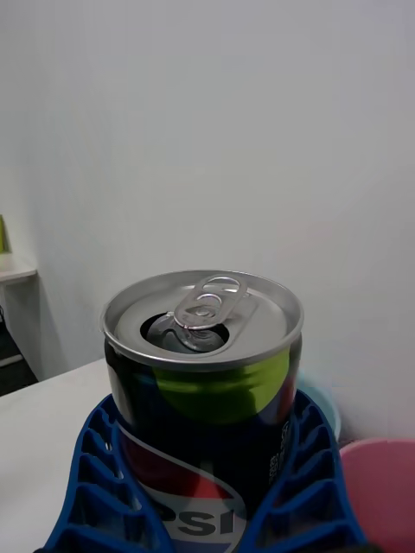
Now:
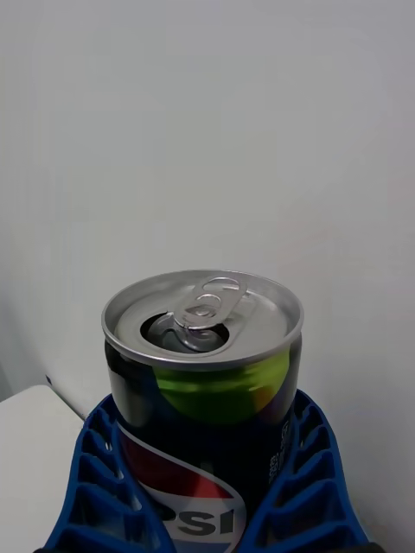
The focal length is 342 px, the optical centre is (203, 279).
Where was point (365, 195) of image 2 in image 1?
[336, 213]
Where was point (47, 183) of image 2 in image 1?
[147, 201]
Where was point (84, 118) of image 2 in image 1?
[184, 163]
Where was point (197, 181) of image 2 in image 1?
[253, 203]
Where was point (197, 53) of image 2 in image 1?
[259, 138]
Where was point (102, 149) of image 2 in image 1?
[194, 182]
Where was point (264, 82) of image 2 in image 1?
[292, 157]
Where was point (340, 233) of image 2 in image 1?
[325, 231]
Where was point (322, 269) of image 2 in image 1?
[316, 250]
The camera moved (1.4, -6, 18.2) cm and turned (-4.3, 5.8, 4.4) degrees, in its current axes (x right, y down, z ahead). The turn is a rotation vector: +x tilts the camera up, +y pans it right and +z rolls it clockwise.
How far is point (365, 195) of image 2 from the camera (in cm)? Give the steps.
In image 1: (336, 213)
Lens distortion: small
Corrected for the turn = (336, 213) rotated by (4.3, -5.8, -4.4) degrees = (293, 180)
Shift in x = 293 - 365 = -72 px
Pixels from centre = 293 - 203 = 90 px
Depth = (focal length * move right - pixels from centre * move ahead) / shift = (342 * 1.4 - 90 * 18.2) / (-72) = (478.8 - 1638) / (-72) = -1159.2 / (-72) = 16.1 cm
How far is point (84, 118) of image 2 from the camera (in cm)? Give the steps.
In image 1: (184, 163)
Lens distortion: small
Corrected for the turn = (184, 163) rotated by (4.3, -5.8, -4.4) degrees = (138, 135)
Shift in x = 138 - 84 = 54 px
Pixels from centre = 138 - 203 = -65 px
Depth = (focal length * move right - pixels from centre * move ahead) / shift = (342 * 1.4 - (-65) * 18.2) / 54 = (478.8 - (-1183)) / 54 = 1661.8 / 54 = 30.8 cm
